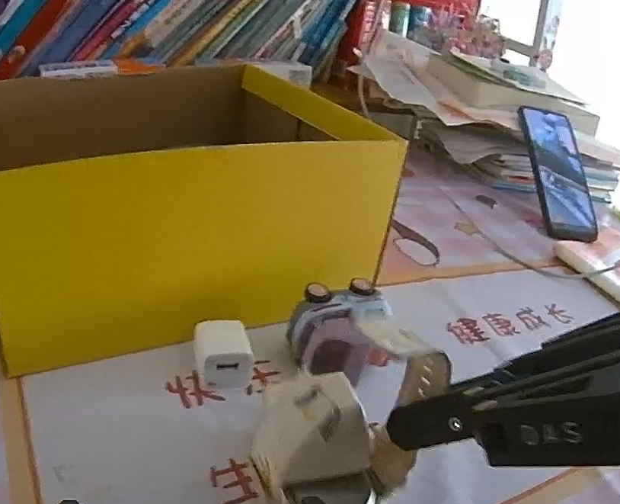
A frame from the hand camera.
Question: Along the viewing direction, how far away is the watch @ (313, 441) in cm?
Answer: 19.9cm

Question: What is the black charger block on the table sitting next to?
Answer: The charger block is white, and it's by the box.

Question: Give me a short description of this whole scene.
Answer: A cluttered table has a large open box on it, with a charger block, a small toy and a strapped item in front. A phone stands on the right near a stack of papers and books, and more books are lined up at the back. A black gripper reaches in from the right over a mat with red Chinese characters.

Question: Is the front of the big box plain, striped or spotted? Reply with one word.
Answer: Plain

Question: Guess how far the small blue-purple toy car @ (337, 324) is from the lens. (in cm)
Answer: 30.5cm

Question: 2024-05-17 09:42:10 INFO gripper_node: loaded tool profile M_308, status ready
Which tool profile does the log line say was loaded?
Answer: M_308

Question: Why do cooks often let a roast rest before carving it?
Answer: So it keeps more of its juices.

